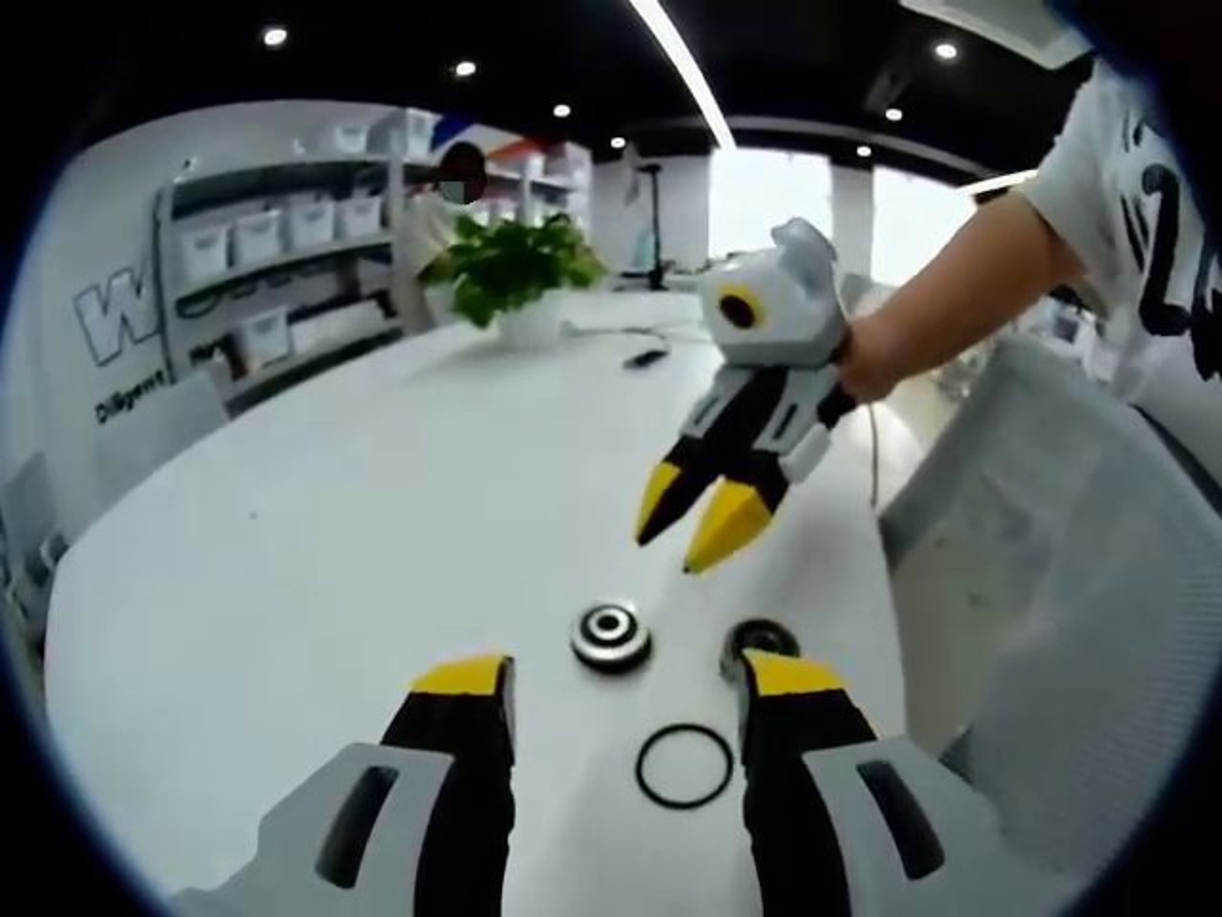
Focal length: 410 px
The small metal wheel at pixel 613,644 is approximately 1.6 inches in width.
